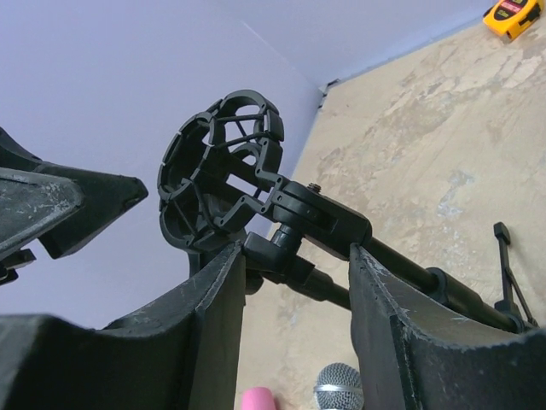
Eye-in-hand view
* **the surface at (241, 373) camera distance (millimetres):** 546
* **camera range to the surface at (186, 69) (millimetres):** 674
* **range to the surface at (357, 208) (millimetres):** 509
